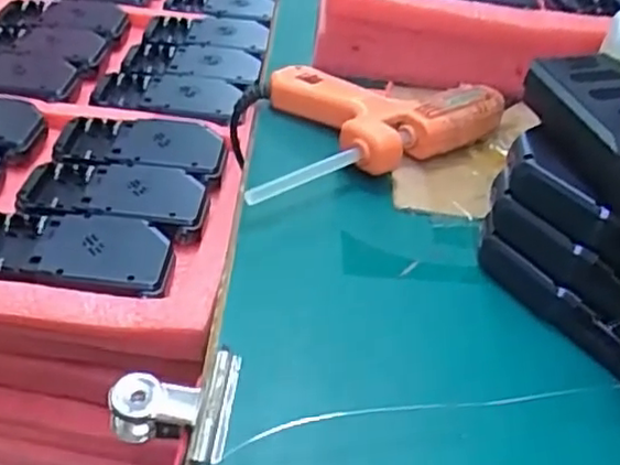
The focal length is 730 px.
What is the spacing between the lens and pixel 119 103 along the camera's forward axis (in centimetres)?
56.6

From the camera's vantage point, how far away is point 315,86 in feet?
1.45

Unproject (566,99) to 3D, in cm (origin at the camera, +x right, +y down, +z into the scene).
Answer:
(11.1, -5.7, 31.4)

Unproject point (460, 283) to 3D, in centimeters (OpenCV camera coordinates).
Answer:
(7.3, 2.5, 35.2)

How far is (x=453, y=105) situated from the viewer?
1.379 ft

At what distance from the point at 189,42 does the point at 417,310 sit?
0.39 metres

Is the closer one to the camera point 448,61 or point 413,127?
point 413,127

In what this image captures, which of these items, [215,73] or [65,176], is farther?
[215,73]

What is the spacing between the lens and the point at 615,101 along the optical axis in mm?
314

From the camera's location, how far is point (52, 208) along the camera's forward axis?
1.471ft

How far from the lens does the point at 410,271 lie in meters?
0.35

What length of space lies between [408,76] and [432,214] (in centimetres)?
15.1

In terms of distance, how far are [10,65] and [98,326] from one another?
292mm

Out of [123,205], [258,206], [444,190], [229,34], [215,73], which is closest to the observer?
[258,206]

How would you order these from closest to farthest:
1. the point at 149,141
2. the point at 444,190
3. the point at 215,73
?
the point at 444,190, the point at 149,141, the point at 215,73

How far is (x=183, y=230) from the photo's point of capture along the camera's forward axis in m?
0.45

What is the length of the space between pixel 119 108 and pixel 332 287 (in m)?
0.28

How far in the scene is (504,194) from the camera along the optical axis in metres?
0.34

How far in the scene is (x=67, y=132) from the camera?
1.738 ft

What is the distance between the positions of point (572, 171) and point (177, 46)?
428 mm

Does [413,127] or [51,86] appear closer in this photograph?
[413,127]

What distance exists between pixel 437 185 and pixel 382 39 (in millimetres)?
128

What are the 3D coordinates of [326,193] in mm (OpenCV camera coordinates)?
(9, -21, 389)
